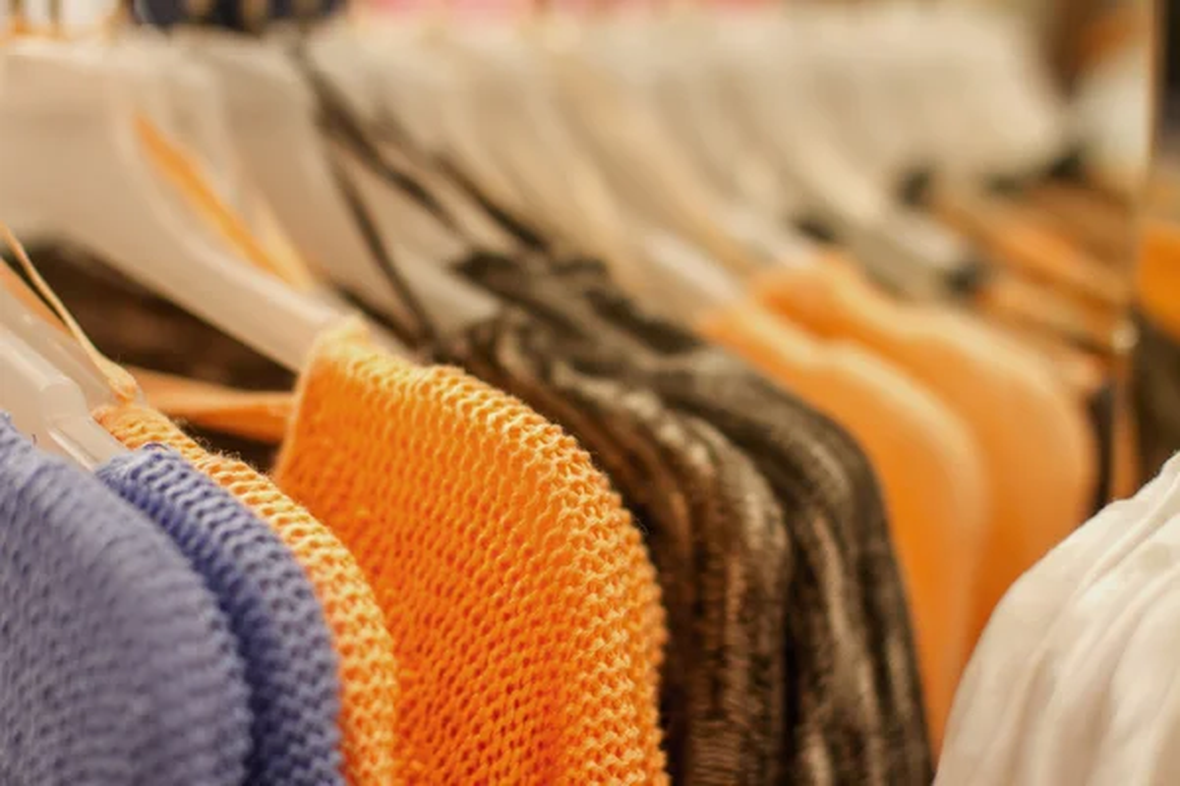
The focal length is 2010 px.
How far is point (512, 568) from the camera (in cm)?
76.5
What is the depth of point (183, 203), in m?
0.953
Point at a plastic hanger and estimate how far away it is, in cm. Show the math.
Position in the image: (317, 181)
Endpoints: (195, 32), (447, 323)
Apparent size = √((447 − 195)² + (323 − 32)²) = 385 px
True size ≈ 20.0 cm
Distance from the camera = focal length × true size ÷ apparent size = 2010 × 20.0 ÷ 385 = 104.4 cm
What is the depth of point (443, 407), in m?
0.780
